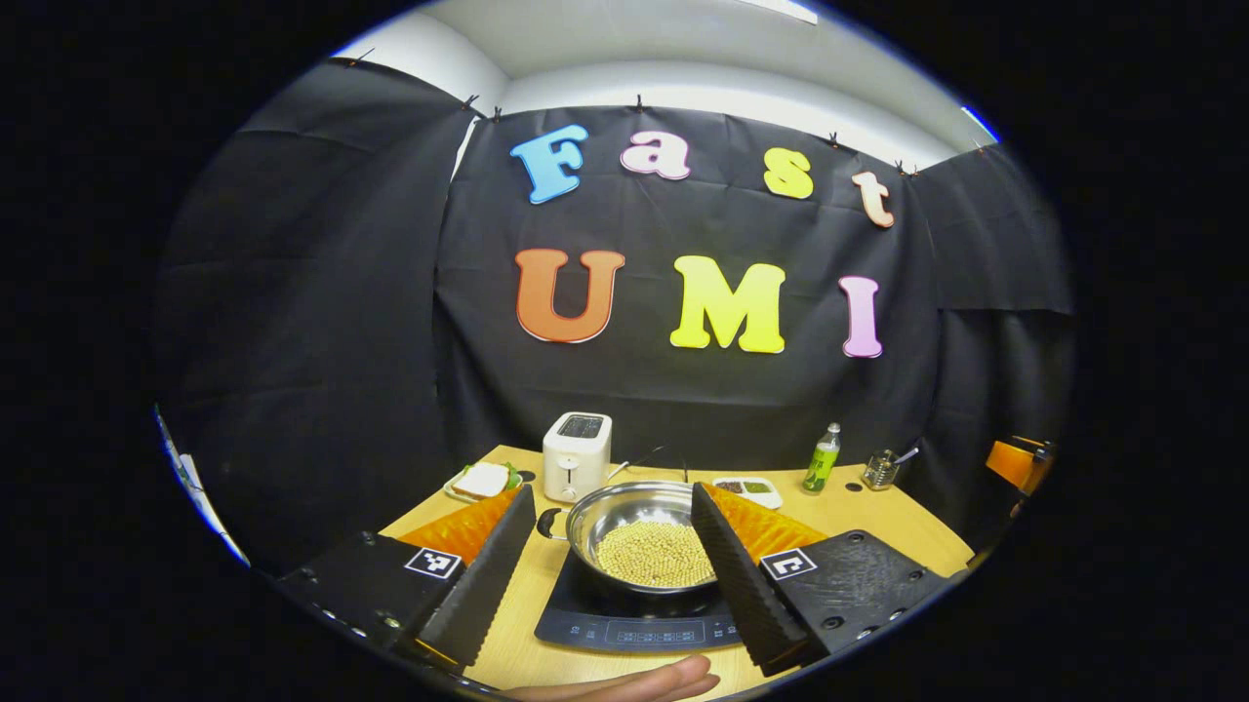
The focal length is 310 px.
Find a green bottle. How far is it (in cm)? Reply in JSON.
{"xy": [823, 458], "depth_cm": 56.9}
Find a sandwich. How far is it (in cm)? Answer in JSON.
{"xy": [483, 480], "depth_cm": 57.7}
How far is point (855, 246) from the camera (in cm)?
75.3
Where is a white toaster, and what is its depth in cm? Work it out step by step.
Position in the image: (576, 453)
Edges: (543, 457), (610, 457)
Apparent size = 610 - 543 = 67 px
Actual size ≈ 13.0 cm
Distance = focal length × actual size / apparent size = 310 × 13.0 / 67 = 60.1 cm
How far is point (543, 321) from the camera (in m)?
0.870
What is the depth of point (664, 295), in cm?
85.0
